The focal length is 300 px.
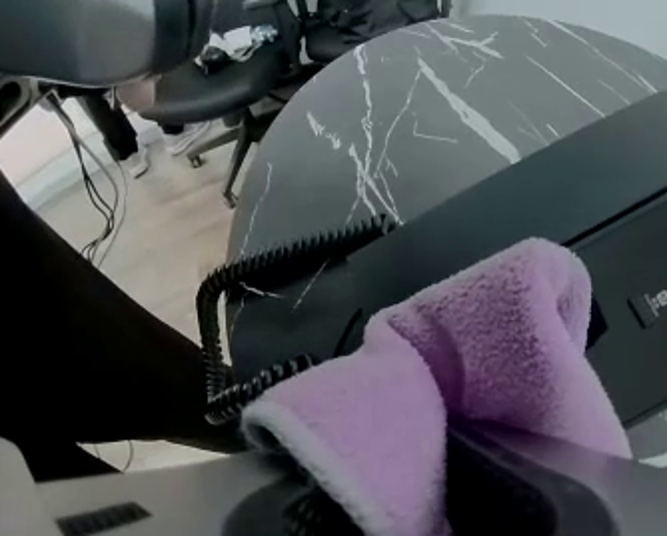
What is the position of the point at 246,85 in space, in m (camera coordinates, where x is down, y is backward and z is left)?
(-0.540, -0.861, 0.284)

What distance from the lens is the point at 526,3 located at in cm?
60.8

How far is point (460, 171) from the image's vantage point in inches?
7.95

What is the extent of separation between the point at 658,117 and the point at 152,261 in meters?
1.435

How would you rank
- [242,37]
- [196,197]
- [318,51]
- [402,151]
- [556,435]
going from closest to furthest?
[556,435] → [402,151] → [318,51] → [242,37] → [196,197]

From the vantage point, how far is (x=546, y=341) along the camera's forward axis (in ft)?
0.251

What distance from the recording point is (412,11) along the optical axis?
0.923 m

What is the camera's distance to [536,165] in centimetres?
11.0

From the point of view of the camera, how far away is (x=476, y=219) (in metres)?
0.121

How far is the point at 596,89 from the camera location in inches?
9.05

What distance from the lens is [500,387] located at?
8.5cm

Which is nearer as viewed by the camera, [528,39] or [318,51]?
[528,39]

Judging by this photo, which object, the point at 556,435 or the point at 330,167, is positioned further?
the point at 330,167

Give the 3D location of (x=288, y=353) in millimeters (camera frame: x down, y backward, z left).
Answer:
(45, -165, 25)

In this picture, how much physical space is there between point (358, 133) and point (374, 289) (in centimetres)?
15.9

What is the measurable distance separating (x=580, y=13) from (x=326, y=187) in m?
0.851

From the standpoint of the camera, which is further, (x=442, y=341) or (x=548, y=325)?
(x=442, y=341)

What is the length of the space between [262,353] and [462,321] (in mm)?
115

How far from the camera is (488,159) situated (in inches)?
7.97

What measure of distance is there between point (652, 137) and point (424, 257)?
0.396 ft

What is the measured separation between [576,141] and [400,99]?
192 mm

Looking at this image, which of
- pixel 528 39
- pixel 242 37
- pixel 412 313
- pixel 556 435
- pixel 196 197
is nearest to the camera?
pixel 556 435

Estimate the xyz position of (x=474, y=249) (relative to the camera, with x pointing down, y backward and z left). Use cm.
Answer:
(-0.8, -11.7, -5.8)
